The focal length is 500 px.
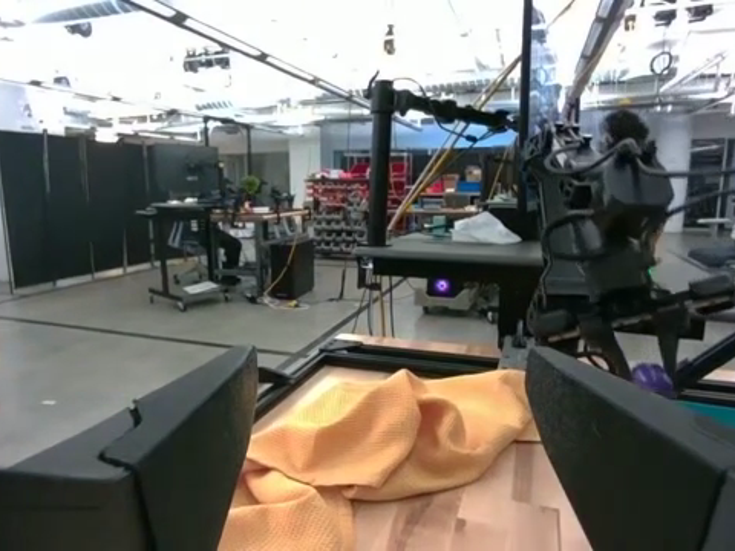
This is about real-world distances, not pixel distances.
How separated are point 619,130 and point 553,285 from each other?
6.56 inches

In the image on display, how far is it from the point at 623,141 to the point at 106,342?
11.471 feet

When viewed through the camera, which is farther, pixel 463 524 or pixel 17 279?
pixel 17 279

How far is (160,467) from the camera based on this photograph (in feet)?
0.204

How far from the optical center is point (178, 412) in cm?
7.1

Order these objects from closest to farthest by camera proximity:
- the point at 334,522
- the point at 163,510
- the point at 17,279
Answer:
the point at 163,510 → the point at 334,522 → the point at 17,279

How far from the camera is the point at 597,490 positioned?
3.23 inches

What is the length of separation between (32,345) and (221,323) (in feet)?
4.077

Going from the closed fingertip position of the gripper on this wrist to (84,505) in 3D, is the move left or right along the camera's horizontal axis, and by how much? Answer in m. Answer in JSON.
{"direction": "left", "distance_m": 0.034}

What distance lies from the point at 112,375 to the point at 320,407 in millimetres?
2642

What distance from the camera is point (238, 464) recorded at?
9.2 centimetres

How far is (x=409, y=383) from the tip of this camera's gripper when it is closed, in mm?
434

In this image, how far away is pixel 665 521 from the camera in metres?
0.068

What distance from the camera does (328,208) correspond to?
472.6 centimetres

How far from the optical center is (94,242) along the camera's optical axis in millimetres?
4681

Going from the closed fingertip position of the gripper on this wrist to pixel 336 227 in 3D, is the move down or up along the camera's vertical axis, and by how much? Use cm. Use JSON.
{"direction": "up", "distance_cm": 48.0}

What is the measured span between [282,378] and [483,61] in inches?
183.60

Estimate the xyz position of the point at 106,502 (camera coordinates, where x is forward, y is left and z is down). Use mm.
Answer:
(51, 28, 24)

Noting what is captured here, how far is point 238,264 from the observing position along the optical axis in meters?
4.605

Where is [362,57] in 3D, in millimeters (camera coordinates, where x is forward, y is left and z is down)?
(4934, 59, -2168)

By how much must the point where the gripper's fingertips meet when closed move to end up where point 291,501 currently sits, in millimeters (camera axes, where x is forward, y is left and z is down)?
(314, 72, 176)

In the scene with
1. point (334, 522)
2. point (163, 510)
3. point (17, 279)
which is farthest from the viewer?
point (17, 279)

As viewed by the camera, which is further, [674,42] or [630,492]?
[674,42]

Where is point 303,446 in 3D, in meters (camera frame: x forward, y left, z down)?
(0.495, 0.064, 0.172)

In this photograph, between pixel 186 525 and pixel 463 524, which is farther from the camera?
pixel 463 524

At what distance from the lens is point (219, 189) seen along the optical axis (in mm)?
4480

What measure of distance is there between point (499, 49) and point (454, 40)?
0.430 metres
